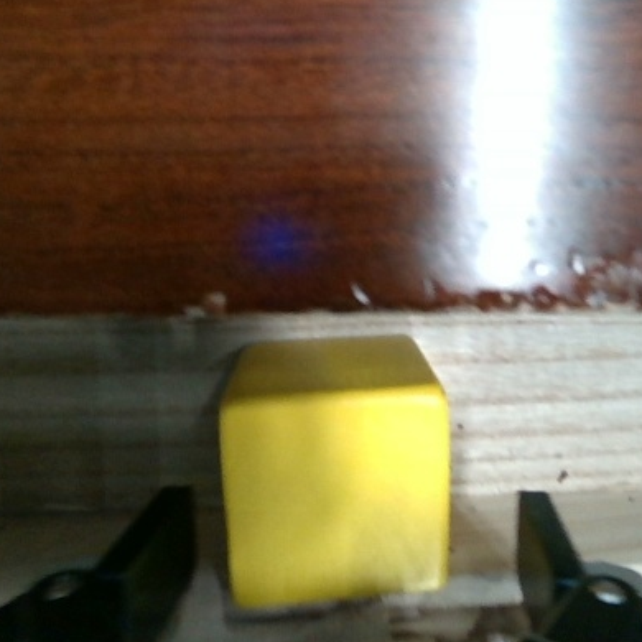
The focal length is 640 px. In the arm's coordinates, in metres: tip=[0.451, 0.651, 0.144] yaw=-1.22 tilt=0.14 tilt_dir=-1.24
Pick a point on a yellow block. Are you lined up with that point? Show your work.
Yellow block: at (336, 468)
Spot straight below the gripper: (360, 514)
Offset right in the image ≈ -0.007 m
Offset up in the image ≈ 0.024 m
Image right, in the arm's axes = (cos(yaw), sin(yaw)) = (cos(-1.22), sin(-1.22)) = (0.344, -0.939)
Image up, in the arm's axes = (-sin(yaw), cos(yaw)) = (0.939, 0.344)
Move = offset right · image right + offset up · image up = -0.007 · (0.344, -0.939) + 0.024 · (0.939, 0.344) = (0.020, 0.015) m
Target = tip + move = (0.451, 0.651) + (0.020, 0.015) = (0.471, 0.666) m
Distance to move = √(0.020² + 0.015²) = 0.025 m
Lined up (within 0.02 m)? 0.025 ≥ 0.02, so no
